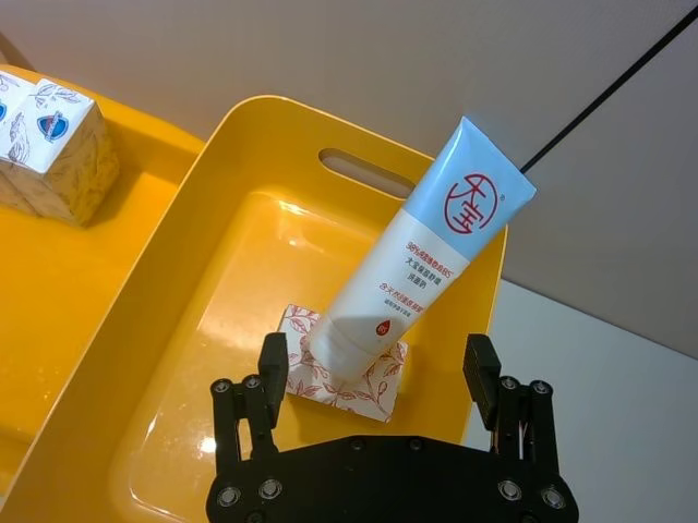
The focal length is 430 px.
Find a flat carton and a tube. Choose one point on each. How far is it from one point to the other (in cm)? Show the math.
Flat carton: at (344, 376), depth ≈ 28.7 cm
Tube: at (425, 274), depth ≈ 23.1 cm
Difference across the image ≈ 8.4 cm
Depth difference = 28.7 - 23.1 = 5.6 cm
Total distance = √(difference across the image² + depth difference²) = √(8.4² + 5.6²) = 10.1 cm
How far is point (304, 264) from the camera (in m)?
0.377
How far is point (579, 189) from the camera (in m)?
0.273
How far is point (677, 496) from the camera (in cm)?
39.3
